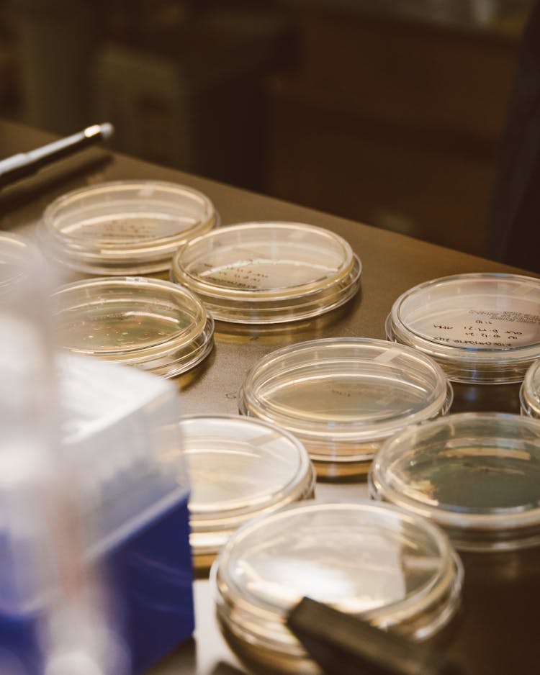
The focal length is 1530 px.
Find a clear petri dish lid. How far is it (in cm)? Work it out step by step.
Location: (336, 571)
Edges: (211, 577), (459, 564)
Size in the image = sqrt((459 - 211)^2 + (577 - 564)^2) = 248 px
Real size ≈ 9.3 cm
Distance from the camera = focal length * real size / size in the image = 1530 * 9.3 / 248 = 57.4 cm
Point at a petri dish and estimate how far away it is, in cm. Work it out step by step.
Location: (344, 396)
Edges: (239, 401), (451, 393)
Size in the image = sqrt((451 - 239)^2 + (401 - 393)^2) = 212 px
Real size ≈ 9.7 cm
Distance from the camera = focal length * real size / size in the image = 1530 * 9.7 / 212 = 70.0 cm
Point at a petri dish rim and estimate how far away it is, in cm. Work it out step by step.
Location: (381, 613)
Edges: (214, 585), (461, 568)
Size in the image = sqrt((461 - 214)^2 + (585 - 568)^2) = 248 px
Real size ≈ 9.1 cm
Distance from the camera = focal length * real size / size in the image = 1530 * 9.1 / 248 = 56.1 cm
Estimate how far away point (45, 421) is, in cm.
50.7
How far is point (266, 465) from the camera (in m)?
0.637
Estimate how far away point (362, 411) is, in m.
0.689
